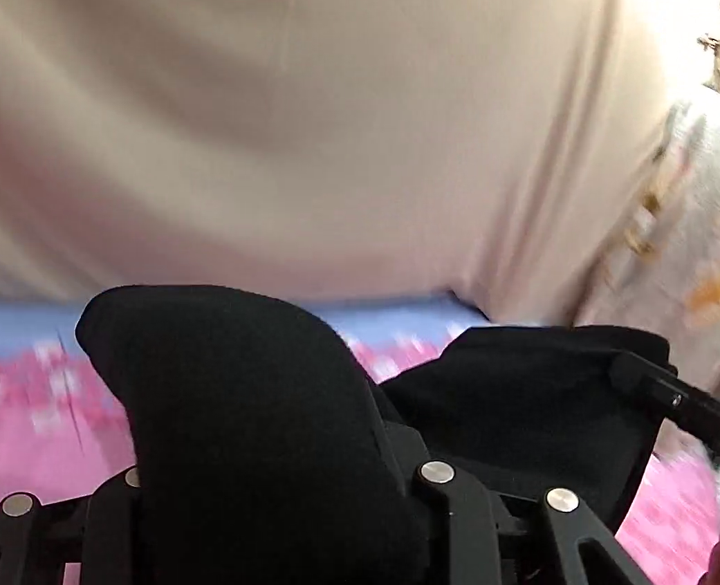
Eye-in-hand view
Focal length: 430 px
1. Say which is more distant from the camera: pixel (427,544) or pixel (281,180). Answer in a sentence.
That would be pixel (281,180).
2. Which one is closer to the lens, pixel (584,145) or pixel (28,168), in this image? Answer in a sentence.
Pixel (28,168) sits closer.
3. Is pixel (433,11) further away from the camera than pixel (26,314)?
No.
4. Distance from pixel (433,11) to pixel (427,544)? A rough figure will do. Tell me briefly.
Around 17 inches, point to point.
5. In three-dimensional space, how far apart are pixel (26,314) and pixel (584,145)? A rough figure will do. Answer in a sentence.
That's roughly 32 inches.
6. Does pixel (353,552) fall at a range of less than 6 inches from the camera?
Yes.
